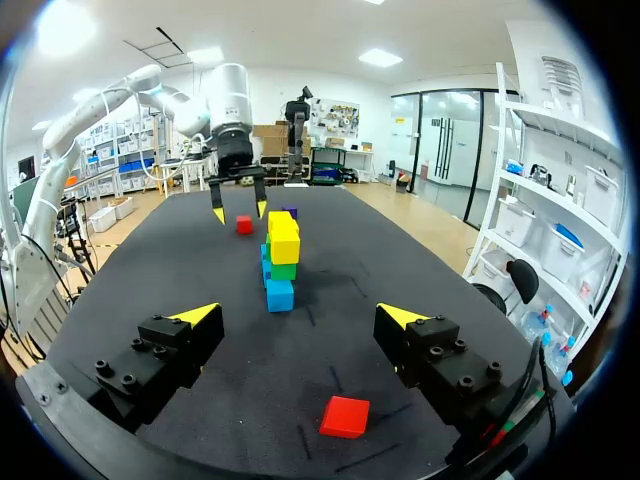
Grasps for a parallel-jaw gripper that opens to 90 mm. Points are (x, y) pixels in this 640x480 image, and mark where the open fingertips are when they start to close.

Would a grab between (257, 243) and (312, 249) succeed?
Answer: Yes

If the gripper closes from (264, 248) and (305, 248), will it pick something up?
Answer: Yes

